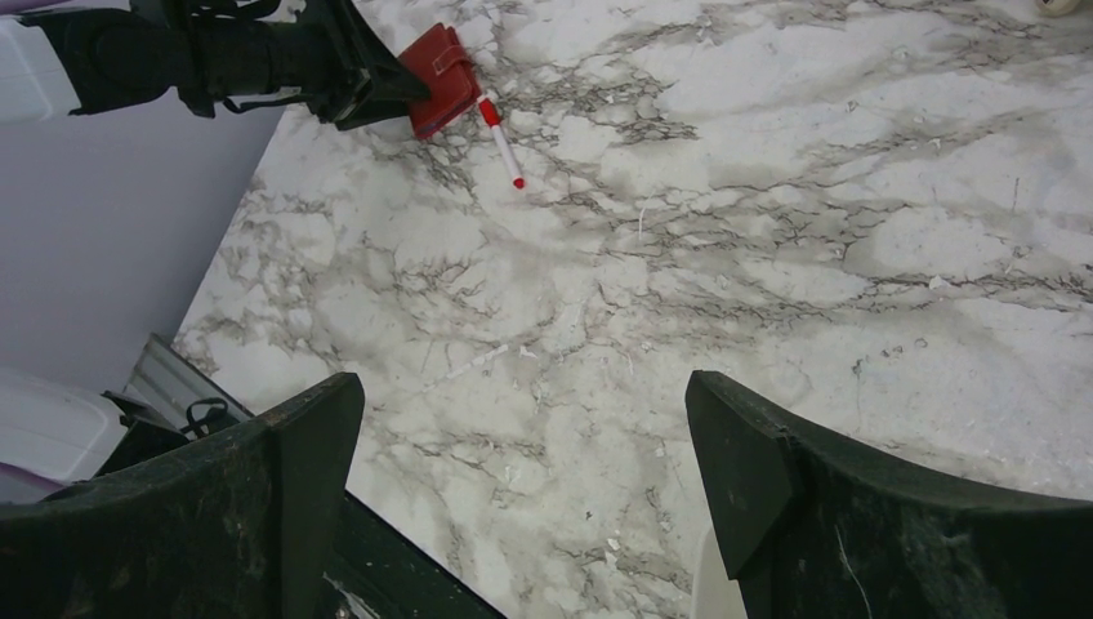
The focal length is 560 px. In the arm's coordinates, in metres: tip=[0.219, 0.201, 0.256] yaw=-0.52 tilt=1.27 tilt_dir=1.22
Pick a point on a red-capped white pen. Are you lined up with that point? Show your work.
Red-capped white pen: at (491, 116)
Spot straight below the gripper: (721, 458)
Offset right in the image ≈ -0.169 m
Offset up in the image ≈ 0.313 m
Image right, in the arm's axes = (cos(yaw), sin(yaw)) = (cos(-0.52), sin(-0.52)) = (0.868, -0.497)
Image up, in the arm's axes = (-sin(yaw), cos(yaw)) = (0.497, 0.868)
Move = offset right · image right + offset up · image up = -0.169 · (0.868, -0.497) + 0.313 · (0.497, 0.868) = (0.009, 0.356) m
New position = tip + move = (0.219, 0.201) + (0.009, 0.356) = (0.228, 0.557) m
Length of the move = √(0.009² + 0.356²) = 0.356 m
Lined up (within 0.02 m)? 0.356 ≥ 0.02, so no
